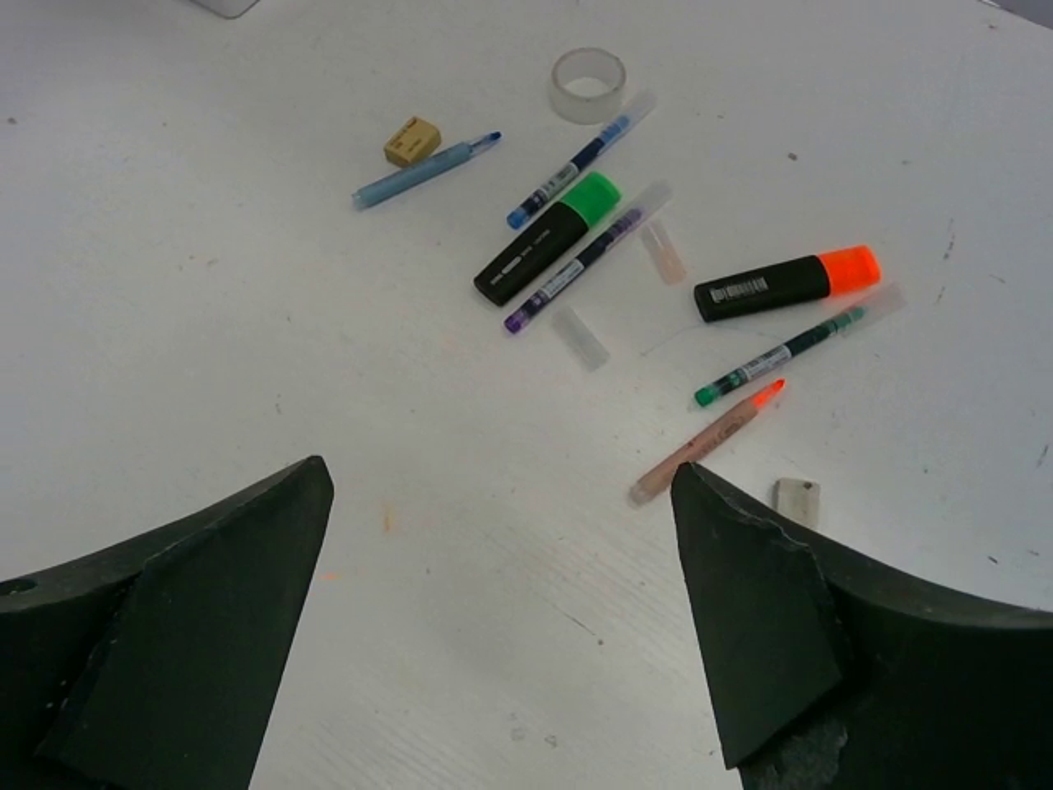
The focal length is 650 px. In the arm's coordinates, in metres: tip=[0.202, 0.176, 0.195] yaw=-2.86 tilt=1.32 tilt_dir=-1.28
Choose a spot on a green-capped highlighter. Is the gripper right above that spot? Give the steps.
Green-capped highlighter: at (547, 239)
Going straight down, the gripper lands at: (522, 595)
Offset right in the image ~ 0.013 m
Offset up in the image ~ 0.199 m
Image right, in the arm's axes = (cos(yaw), sin(yaw)) = (cos(-2.86), sin(-2.86)) = (-0.961, -0.278)
Image up, in the arm's axes = (-sin(yaw), cos(yaw)) = (0.278, -0.961)
Move = offset right * image right + offset up * image up = 0.013 * (-0.961, -0.278) + 0.199 * (0.278, -0.961) = (0.043, -0.195) m
New position = tip + move = (0.202, 0.176) + (0.043, -0.195) = (0.245, -0.019) m
Length of the move = sqrt(0.043**2 + (-0.195)**2) = 0.200 m
Lined up (within 0.02 m)? 0.200 >= 0.02, so no
